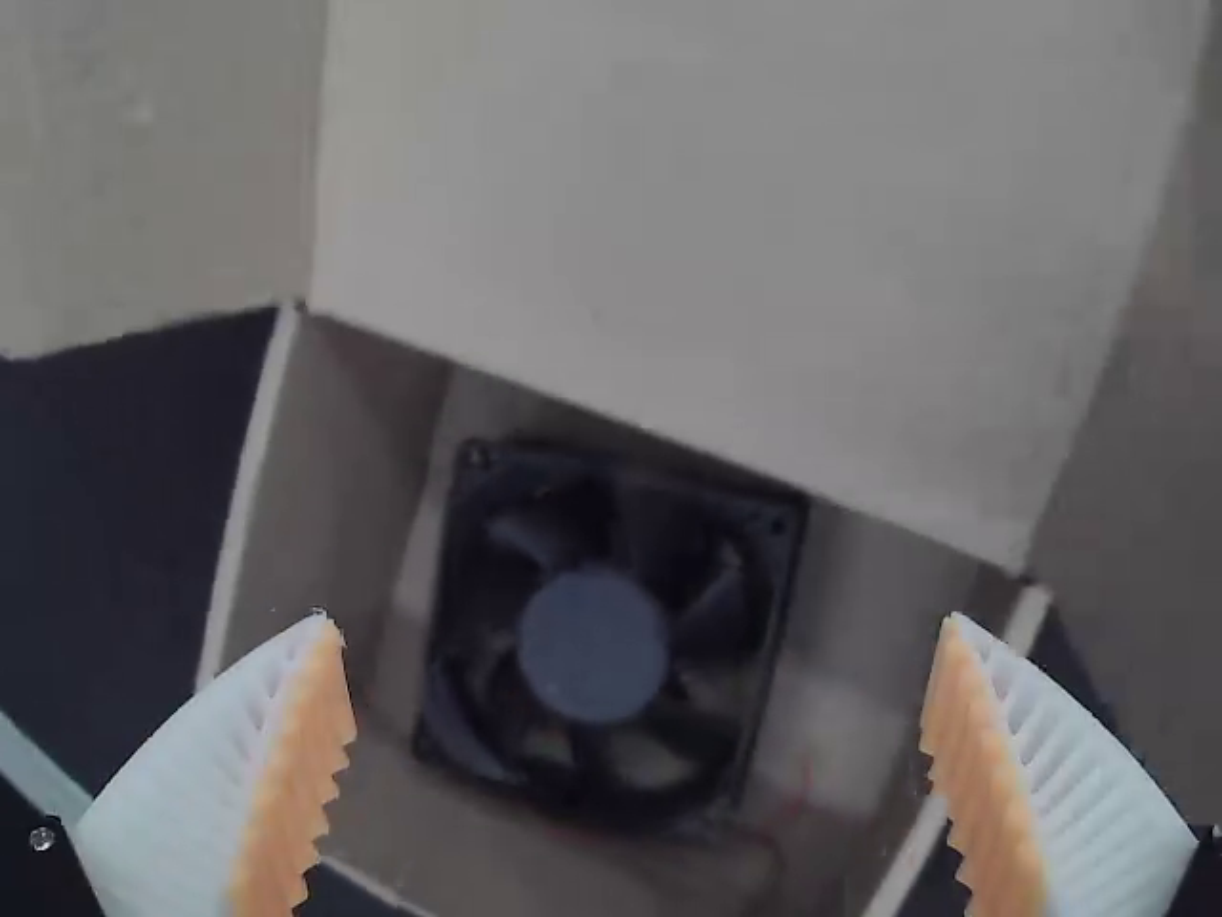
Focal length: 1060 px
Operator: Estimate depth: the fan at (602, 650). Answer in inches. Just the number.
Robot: 10.7
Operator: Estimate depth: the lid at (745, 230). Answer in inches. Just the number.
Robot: 7.0
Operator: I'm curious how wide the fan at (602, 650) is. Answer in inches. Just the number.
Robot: 3.6
